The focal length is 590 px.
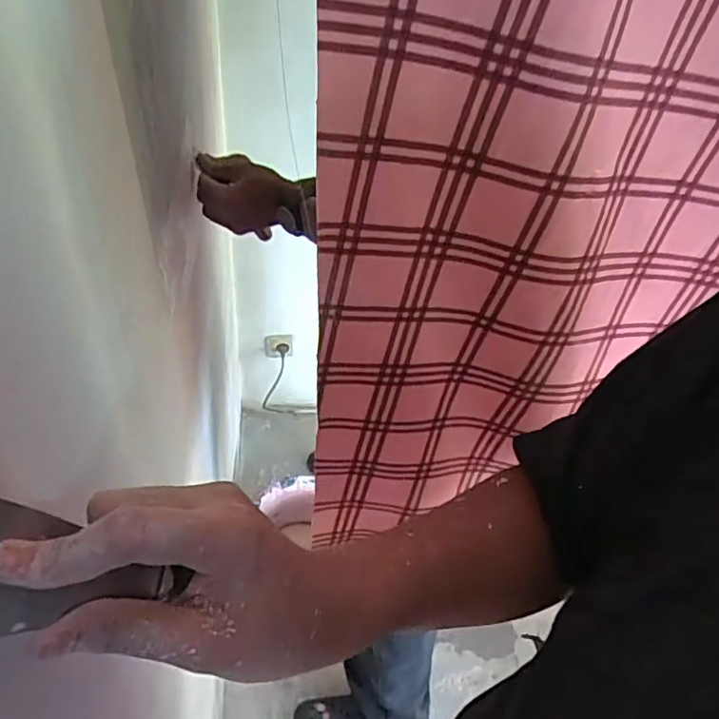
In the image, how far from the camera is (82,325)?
0.359m

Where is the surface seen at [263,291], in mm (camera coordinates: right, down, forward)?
(-238, -169, 1461)

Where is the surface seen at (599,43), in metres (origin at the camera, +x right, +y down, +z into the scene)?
(0.114, -0.150, 0.279)

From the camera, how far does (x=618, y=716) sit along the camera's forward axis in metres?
0.228

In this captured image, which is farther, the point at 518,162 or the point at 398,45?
the point at 518,162

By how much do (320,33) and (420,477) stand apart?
353 millimetres

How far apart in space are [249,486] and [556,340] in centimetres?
131.2

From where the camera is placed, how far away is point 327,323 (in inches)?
14.94

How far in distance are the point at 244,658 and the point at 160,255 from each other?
0.418 m

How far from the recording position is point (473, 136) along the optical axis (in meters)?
0.306

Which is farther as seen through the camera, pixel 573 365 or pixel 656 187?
pixel 573 365

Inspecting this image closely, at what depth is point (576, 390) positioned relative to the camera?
45.0 cm

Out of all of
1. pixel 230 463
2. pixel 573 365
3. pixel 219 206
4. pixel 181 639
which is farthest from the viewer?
pixel 230 463

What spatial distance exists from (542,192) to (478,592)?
9.21 inches

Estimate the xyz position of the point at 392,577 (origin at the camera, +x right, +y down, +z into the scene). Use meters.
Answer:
(0.017, 0.116, 0.312)

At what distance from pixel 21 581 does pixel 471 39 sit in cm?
28.7

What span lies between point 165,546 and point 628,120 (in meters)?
0.313

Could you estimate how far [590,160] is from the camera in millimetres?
319

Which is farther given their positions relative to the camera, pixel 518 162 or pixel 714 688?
pixel 518 162

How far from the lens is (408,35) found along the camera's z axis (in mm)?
267

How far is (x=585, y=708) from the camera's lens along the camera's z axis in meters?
0.245

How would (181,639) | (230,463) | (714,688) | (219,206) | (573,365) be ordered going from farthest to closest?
(230,463), (219,206), (573,365), (181,639), (714,688)

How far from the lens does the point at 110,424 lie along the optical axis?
421mm
